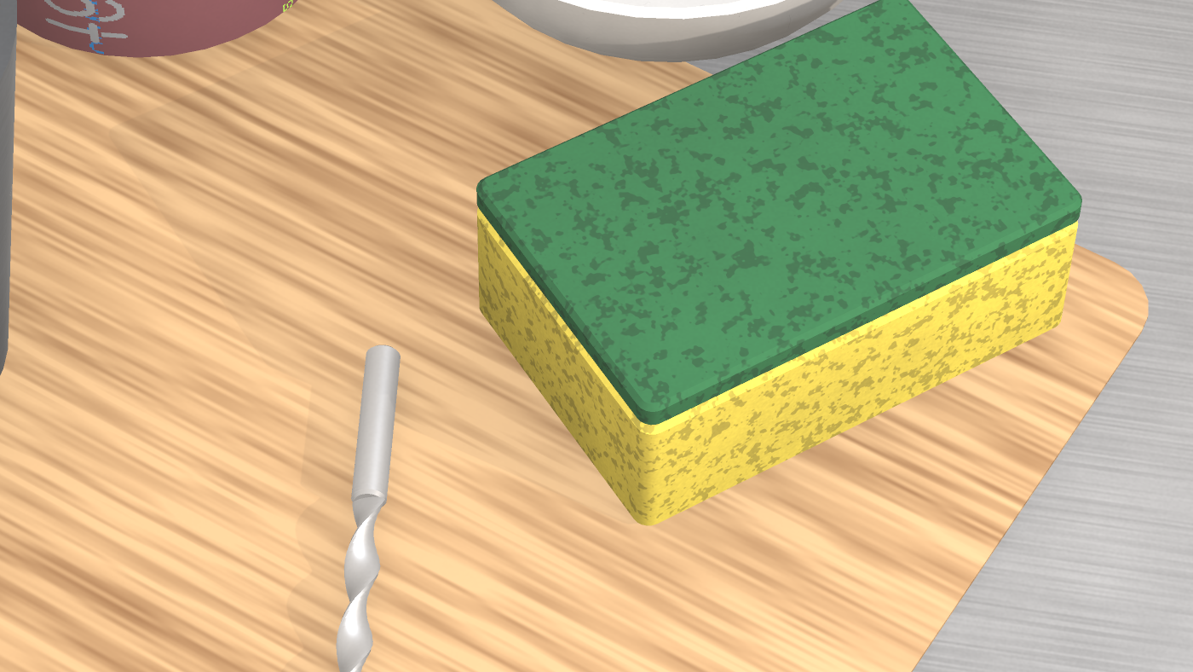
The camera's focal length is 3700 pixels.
Operator: Is distance camera to the surface at <850, 204> smaller than 30 cm? True or false?
Robot: false
Operator: Compute the depth of the surface at <30, 565> in camera coordinates. Report lengths in centimetres.
Robot: 69.7 cm
Operator: Checking: how far is the sponge at pixel <773, 256> from my camera right now? Report lengths in centimetres.
Robot: 69.4 cm
